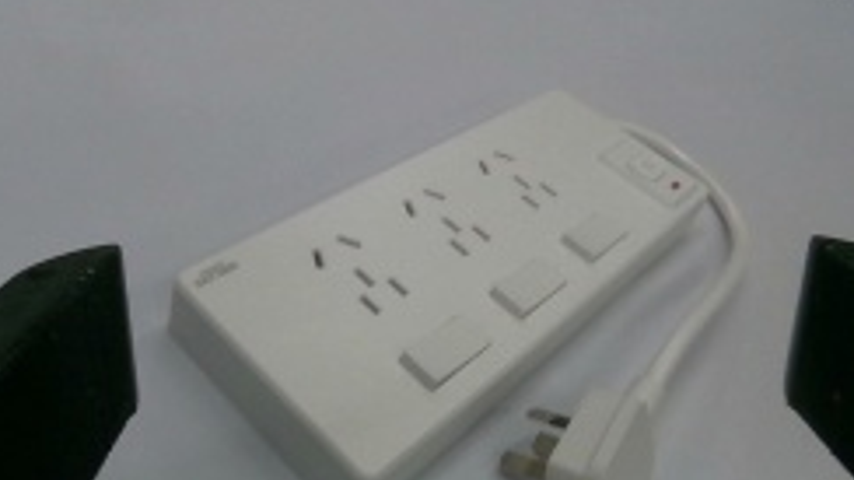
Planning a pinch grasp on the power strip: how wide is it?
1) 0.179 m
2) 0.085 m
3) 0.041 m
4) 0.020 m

2) 0.085 m

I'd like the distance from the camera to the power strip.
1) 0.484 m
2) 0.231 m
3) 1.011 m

2) 0.231 m

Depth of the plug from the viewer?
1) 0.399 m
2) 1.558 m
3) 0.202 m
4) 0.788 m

3) 0.202 m

